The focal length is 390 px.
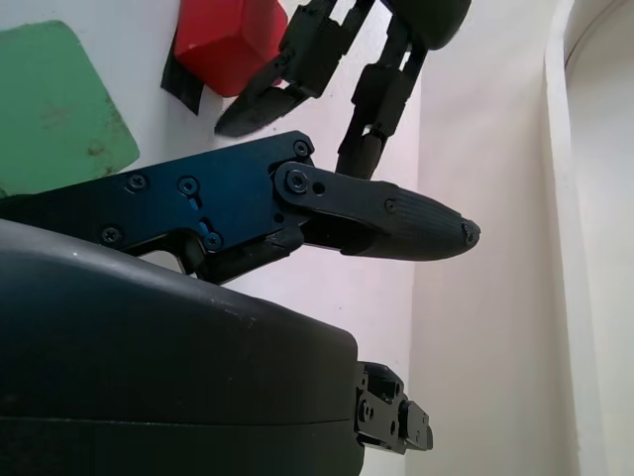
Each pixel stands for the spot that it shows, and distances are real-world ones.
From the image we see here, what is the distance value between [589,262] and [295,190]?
92.6 cm

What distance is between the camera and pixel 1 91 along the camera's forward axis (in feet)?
0.337

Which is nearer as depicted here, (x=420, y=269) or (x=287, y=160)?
(x=287, y=160)

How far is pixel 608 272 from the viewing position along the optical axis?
79.8cm

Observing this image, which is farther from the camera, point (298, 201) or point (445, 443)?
point (445, 443)

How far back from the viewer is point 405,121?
0.676m

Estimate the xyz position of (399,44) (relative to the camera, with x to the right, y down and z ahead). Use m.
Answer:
(0.042, -0.109, 0.218)

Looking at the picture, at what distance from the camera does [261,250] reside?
8.8 cm

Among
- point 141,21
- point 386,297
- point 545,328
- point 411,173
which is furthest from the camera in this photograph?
point 545,328

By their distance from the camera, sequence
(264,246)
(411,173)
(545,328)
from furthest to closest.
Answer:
(545,328)
(411,173)
(264,246)

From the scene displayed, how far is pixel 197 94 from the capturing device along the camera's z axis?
233 mm

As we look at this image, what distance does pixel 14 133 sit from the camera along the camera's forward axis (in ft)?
0.344

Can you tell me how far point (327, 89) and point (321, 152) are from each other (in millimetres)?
70

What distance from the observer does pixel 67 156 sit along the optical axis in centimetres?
11.7

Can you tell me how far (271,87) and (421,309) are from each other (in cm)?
79.0

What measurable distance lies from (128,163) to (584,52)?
115.7 centimetres

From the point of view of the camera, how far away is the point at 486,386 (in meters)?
0.816

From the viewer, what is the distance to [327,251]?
0.389 metres

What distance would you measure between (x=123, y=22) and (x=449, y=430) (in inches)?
35.23

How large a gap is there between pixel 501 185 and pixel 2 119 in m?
0.964

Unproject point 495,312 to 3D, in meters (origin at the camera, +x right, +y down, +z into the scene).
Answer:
(0.372, 0.162, 0.847)

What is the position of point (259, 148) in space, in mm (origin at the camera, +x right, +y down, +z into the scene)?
(-16, -21, 92)

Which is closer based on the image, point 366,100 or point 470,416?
point 366,100
